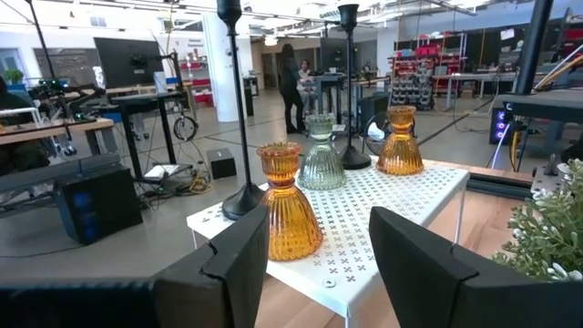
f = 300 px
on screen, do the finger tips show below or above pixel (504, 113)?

Below

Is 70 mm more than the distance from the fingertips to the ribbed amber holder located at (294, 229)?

Nope

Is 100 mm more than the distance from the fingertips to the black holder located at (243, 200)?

Nope

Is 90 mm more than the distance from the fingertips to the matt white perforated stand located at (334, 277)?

Nope

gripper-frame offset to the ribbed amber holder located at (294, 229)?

Left by 10 mm, down by 82 mm, forward by 123 mm

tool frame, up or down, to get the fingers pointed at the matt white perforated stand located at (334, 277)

Down

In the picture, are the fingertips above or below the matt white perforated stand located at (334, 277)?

Above

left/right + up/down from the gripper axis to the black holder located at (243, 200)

Left by 67 mm, down by 92 mm

